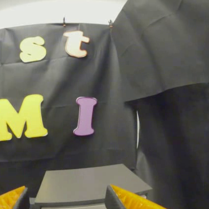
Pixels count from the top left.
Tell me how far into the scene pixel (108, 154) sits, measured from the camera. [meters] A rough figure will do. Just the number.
1.02

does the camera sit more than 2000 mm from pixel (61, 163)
no

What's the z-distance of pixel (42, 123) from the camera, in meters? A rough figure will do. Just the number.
0.93

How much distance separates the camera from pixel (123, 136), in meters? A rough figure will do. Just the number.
1.04

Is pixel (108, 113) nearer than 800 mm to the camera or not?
no

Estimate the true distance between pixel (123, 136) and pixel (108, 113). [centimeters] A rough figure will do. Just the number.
21

